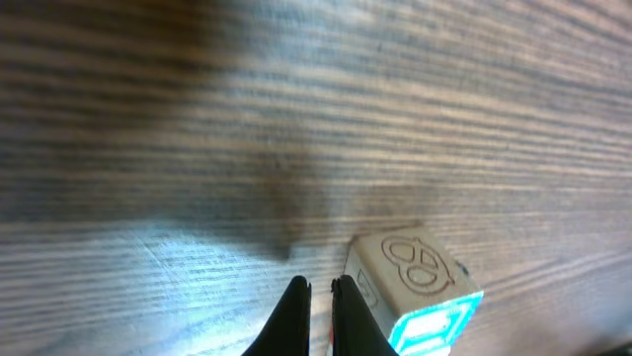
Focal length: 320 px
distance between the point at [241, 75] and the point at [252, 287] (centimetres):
6.8
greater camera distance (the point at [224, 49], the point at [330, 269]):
point at [330, 269]
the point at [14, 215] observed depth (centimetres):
6.6
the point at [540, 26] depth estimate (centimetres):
8.4
